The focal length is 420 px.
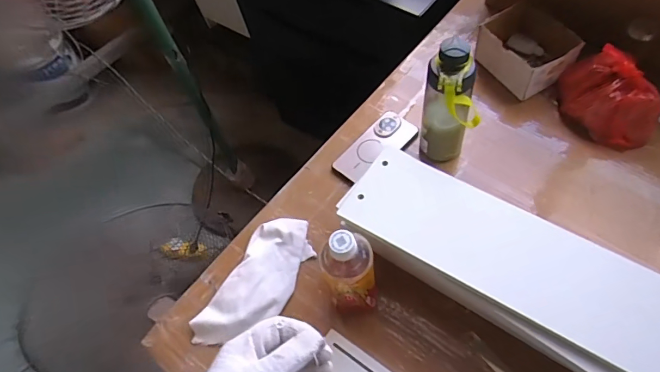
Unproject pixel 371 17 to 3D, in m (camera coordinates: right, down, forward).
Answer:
(0.126, -0.483, 1.216)

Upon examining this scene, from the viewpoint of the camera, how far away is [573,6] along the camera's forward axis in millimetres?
824

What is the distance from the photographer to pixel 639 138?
0.715 metres

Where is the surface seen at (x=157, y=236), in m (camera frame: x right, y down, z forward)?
(-0.627, 0.191, 1.648)

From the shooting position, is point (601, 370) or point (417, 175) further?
point (417, 175)

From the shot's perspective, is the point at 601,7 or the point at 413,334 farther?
the point at 601,7

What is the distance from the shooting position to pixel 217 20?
214.8 cm

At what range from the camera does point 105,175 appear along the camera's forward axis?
2.323 metres

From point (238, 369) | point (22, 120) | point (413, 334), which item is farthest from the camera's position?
point (22, 120)

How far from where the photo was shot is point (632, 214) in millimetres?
652

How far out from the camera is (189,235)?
1.740 m

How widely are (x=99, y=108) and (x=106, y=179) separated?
0.359m

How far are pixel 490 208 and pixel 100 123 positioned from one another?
2198 mm

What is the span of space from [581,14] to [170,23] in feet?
6.347

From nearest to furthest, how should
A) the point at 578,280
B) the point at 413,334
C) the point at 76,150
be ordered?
the point at 578,280, the point at 413,334, the point at 76,150

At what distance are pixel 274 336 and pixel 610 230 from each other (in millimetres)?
599

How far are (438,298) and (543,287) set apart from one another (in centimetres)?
15.2

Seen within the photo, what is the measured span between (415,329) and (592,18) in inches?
28.43

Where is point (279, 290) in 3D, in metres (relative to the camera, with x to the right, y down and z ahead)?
(-0.072, 0.158, 0.642)

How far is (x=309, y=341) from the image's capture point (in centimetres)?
35.4

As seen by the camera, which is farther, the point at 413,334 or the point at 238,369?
the point at 413,334

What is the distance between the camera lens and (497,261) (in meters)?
0.581

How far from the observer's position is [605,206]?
0.675m
